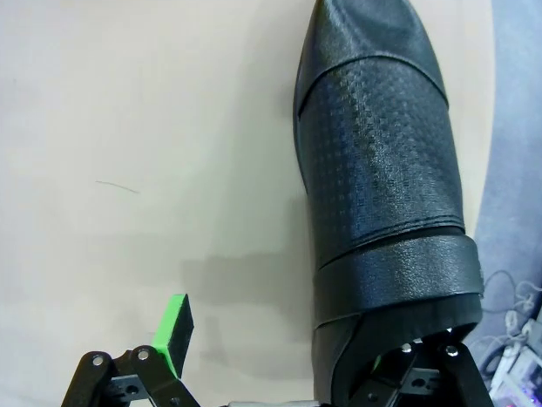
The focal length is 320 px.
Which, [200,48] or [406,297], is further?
[200,48]

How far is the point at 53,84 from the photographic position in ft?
0.51

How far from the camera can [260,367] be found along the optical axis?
20.7 centimetres

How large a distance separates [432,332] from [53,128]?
222 millimetres

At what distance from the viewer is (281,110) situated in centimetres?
16.9

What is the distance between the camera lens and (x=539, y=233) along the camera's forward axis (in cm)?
122.1

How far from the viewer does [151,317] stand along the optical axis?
7.60 inches

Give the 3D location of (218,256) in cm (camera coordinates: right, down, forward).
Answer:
(-3.1, 3.2, 18.5)

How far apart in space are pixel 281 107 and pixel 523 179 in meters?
1.55

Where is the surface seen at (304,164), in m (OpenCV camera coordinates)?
(0.017, -0.020, 0.158)

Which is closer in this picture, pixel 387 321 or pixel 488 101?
pixel 387 321

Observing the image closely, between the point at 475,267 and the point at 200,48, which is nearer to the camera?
the point at 475,267

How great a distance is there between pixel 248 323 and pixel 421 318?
0.13 m

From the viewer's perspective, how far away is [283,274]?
190 millimetres

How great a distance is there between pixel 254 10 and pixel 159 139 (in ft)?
0.30

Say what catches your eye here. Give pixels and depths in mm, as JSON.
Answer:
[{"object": "shoe", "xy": [374, 194], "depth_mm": 114}]

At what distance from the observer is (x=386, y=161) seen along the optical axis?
0.12 metres

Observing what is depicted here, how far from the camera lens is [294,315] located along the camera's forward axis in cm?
19.8
